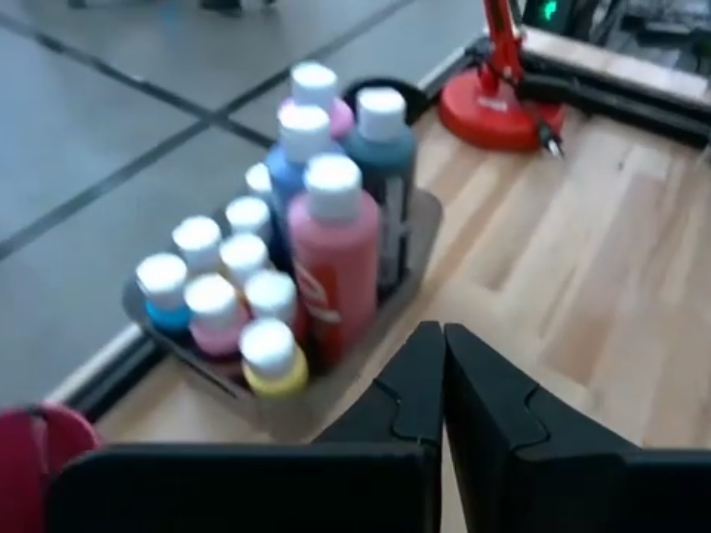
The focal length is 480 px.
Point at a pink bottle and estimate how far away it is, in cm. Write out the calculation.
Pixel: (332, 213)
Opposite edges: (294, 259), (376, 259)
Size in the image = 376 - 294 = 82 px
Real size ~ 4.6 cm
Distance from the camera = focal length * real size / size in the image = 480 * 4.6 / 82 = 26.9 cm
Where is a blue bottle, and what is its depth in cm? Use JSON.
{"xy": [379, 142], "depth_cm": 29.6}
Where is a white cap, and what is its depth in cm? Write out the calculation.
Pixel: (162, 268)
Opposite edges: (162, 253), (162, 308)
Size in the image = 308 - 253 = 55 px
Real size ~ 3.2 cm
Distance from the camera = focal length * real size / size in the image = 480 * 3.2 / 55 = 27.9 cm
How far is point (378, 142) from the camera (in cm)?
29.6
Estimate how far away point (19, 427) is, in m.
0.196
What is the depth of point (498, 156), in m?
0.538
